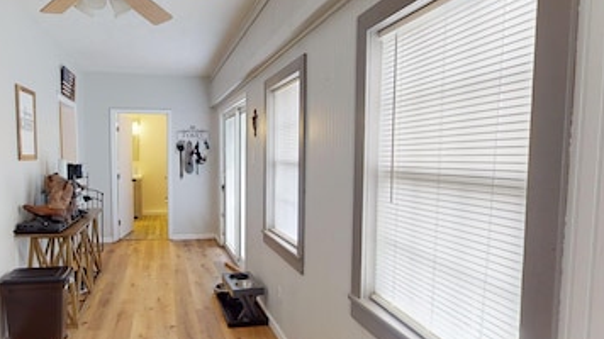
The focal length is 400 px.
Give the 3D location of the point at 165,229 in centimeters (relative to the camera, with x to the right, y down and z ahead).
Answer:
(-245, 106, 664)

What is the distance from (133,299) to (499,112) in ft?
11.3

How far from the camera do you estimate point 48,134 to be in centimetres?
361

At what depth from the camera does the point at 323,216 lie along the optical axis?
226 centimetres

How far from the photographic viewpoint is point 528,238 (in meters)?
1.10

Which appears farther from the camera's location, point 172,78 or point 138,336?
point 172,78

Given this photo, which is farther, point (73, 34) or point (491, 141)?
point (73, 34)

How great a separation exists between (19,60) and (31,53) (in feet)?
1.07

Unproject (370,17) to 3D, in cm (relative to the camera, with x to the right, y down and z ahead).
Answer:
(25, -62, 175)

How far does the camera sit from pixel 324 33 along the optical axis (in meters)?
2.24

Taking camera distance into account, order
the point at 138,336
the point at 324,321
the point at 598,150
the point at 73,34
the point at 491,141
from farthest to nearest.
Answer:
the point at 73,34 → the point at 138,336 → the point at 324,321 → the point at 491,141 → the point at 598,150

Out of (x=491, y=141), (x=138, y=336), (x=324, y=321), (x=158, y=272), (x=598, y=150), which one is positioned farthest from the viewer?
(x=158, y=272)

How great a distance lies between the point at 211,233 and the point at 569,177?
5.74m

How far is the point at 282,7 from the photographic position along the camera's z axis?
271 centimetres

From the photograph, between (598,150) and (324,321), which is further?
(324,321)

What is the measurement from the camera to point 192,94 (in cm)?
602

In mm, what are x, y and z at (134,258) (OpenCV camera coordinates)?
(-2215, 1168, 4860)

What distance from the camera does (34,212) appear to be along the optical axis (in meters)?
2.80

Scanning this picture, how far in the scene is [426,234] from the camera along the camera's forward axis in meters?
1.58

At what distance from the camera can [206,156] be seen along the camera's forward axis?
20.2 ft

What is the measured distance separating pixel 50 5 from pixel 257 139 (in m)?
1.93

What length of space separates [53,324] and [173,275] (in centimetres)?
186

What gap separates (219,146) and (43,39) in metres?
2.83
